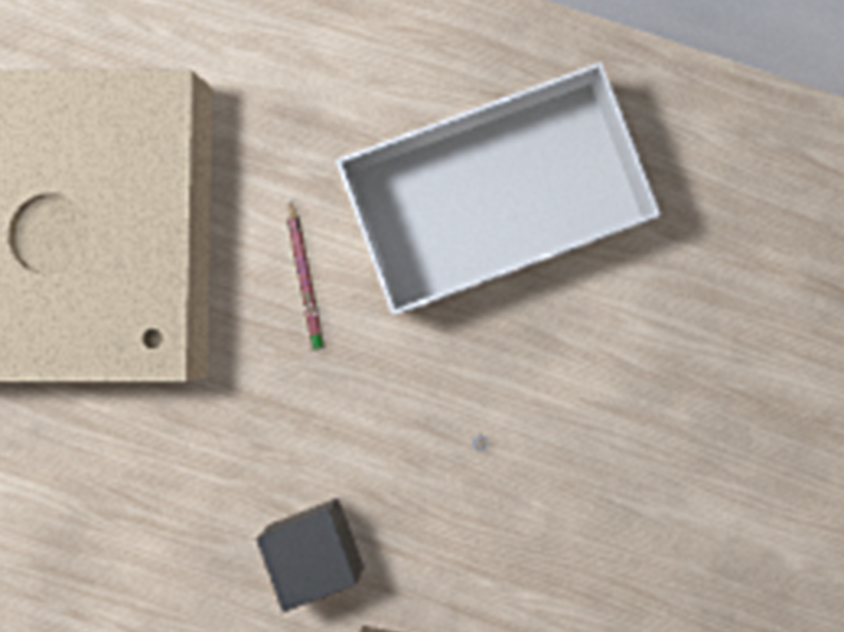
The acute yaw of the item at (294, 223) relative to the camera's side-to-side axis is 78°.
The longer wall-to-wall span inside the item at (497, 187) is 180 mm.
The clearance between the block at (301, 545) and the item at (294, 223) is 101 mm.
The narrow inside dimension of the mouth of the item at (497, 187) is 102 mm.
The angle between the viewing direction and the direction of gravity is 3°.
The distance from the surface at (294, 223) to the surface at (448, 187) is 109 mm.
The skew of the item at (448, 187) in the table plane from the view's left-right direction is 20°.
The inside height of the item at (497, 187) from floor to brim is 60 mm.
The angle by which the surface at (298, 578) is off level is 0°.
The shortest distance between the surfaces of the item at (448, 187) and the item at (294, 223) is 42 mm.
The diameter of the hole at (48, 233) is 53 mm.
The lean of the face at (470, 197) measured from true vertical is 90°.
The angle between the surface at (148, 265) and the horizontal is 0°.
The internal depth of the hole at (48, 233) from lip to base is 12 mm.
